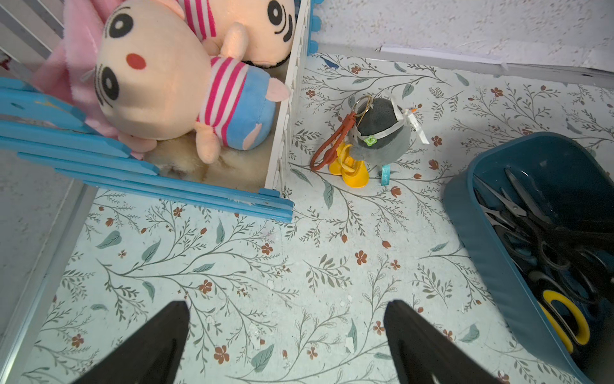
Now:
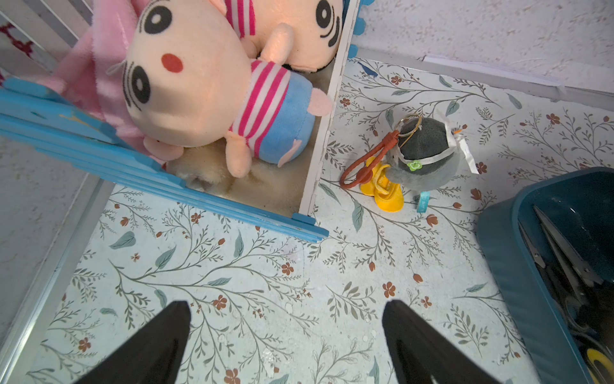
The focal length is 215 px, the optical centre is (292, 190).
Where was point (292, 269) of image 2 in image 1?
[271, 249]
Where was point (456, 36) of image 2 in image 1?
[406, 26]
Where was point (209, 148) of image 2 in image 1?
[181, 140]
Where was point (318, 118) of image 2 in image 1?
[278, 104]
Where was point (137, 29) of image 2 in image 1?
[103, 35]
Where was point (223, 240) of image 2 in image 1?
[204, 229]
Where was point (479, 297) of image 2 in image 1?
[442, 255]
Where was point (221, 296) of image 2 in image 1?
[206, 280]
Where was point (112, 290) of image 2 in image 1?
[101, 287]
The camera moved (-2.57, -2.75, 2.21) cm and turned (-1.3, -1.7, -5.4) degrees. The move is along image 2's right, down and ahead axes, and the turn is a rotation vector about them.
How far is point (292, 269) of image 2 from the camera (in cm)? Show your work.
Match in image 1: (271, 249)
Lens distortion: small
Without the rotation = (271, 249) rotated by (1.3, 1.7, 5.4) degrees = (272, 242)
Disparity in y = 242 - 269 = -27 px
Pixels from centre = 242 - 190 = 52 px
Depth = (focal length * move down - pixels from centre * move ahead) / disparity = (215 * (-2.75) - 52 * 2.21) / (-27) = (-591.25 - 114.92) / (-27) = -706.17 / (-27) = 26.2 cm
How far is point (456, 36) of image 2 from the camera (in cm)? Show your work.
Match in image 1: (406, 26)
Lens distortion: small, but non-square pixels can throw off triangulation
Estimated depth: about 33.6 cm
